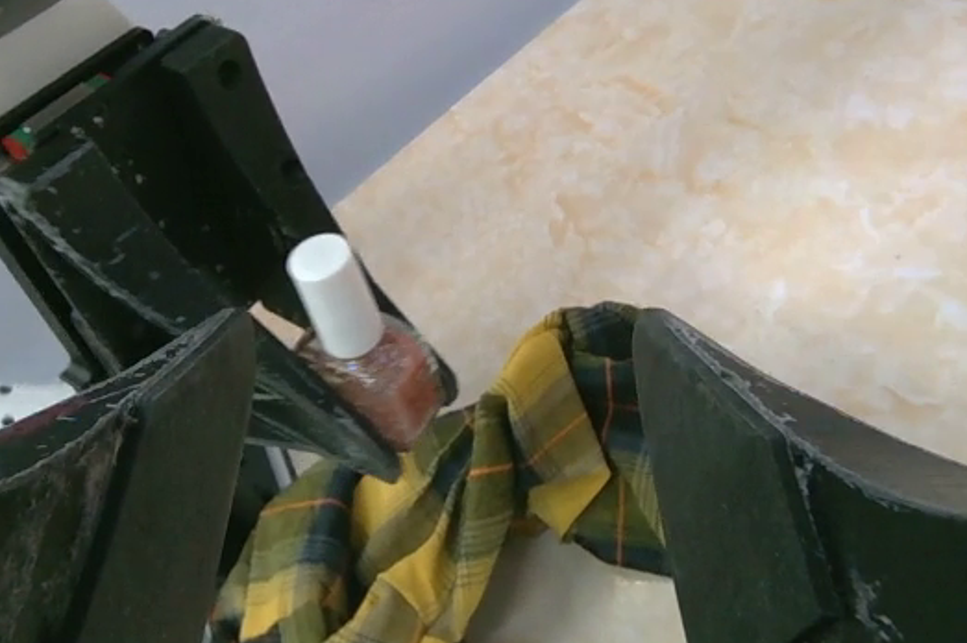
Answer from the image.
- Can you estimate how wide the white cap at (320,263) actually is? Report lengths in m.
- 0.016 m
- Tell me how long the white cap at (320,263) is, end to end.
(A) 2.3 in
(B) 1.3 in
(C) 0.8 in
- (B) 1.3 in
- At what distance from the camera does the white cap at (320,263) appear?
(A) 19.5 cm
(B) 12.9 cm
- (A) 19.5 cm
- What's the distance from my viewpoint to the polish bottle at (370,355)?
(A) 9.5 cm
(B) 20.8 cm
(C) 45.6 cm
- (B) 20.8 cm
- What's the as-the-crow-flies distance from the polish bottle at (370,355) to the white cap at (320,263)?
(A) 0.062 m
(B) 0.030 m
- (B) 0.030 m
